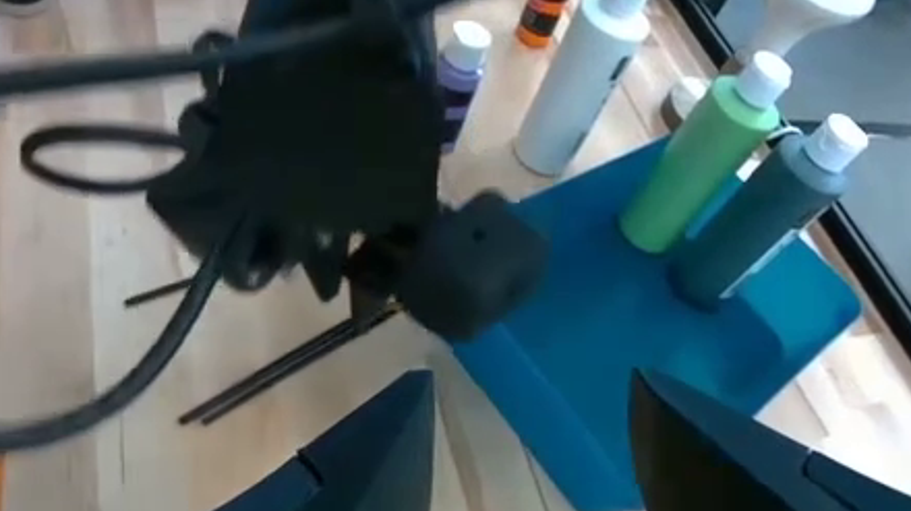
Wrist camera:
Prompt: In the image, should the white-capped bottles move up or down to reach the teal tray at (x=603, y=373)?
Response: down

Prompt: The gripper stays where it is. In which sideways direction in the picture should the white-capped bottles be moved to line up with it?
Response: left

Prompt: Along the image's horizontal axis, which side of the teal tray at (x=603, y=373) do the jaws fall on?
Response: left

